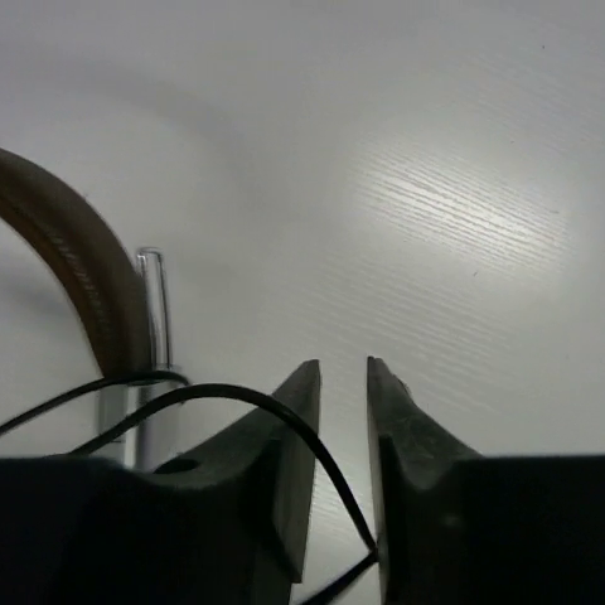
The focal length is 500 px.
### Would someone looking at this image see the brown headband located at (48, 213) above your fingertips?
yes

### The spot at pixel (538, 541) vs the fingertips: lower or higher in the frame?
lower

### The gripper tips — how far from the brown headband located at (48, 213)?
approximately 0.089 m

